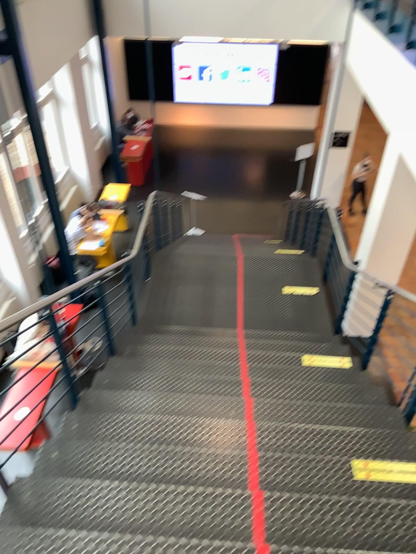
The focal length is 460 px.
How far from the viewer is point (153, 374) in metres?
3.60

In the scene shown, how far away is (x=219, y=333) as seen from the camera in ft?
15.4

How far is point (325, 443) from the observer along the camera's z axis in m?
2.62

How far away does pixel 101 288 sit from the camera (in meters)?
3.95

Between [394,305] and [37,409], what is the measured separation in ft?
7.84

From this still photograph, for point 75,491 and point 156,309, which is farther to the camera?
point 156,309

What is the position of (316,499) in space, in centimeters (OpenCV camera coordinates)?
(51, 107, 212)

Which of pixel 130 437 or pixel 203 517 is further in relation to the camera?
pixel 130 437

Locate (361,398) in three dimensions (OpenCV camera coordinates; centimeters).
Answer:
(110, 90, 323)

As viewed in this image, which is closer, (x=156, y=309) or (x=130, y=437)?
(x=130, y=437)

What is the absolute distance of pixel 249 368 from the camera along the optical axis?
383cm

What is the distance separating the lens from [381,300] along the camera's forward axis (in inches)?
132

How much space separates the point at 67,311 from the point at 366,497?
2.09 metres

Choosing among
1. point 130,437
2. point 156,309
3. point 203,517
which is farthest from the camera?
point 156,309

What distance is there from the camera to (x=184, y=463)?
94.1 inches

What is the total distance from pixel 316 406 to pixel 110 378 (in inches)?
60.5

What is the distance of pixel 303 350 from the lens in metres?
4.30

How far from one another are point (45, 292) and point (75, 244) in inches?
14.9

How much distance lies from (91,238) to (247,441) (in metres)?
1.68

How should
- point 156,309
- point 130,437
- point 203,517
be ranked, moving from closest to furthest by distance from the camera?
point 203,517, point 130,437, point 156,309

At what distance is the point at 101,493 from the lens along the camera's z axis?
209 cm

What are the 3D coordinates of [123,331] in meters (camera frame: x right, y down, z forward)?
(-0.85, 0.61, 4.64)

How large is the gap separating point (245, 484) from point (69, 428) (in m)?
1.12
